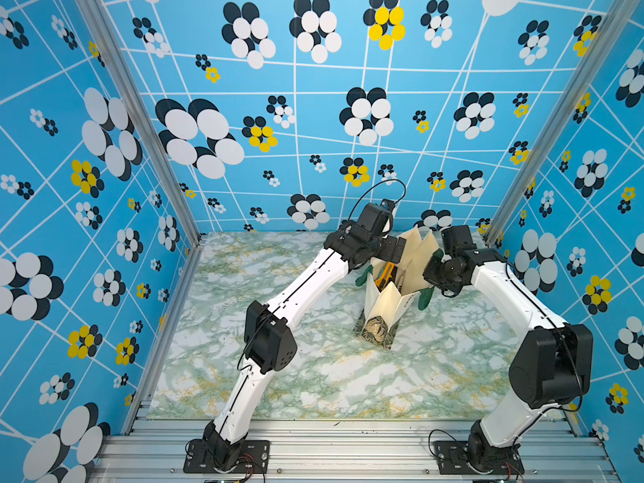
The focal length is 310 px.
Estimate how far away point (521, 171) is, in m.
1.025
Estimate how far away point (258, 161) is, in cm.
101.9
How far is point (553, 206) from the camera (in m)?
0.944
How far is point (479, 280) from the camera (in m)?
0.617
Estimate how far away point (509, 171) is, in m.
1.036
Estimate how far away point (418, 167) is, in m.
1.040
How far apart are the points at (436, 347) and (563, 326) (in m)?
0.481
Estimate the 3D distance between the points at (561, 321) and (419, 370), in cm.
47.5
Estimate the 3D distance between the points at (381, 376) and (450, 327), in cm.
28.2
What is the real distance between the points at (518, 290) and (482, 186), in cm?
66.1
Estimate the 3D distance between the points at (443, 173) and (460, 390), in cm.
69.0
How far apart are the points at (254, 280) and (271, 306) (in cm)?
55.8
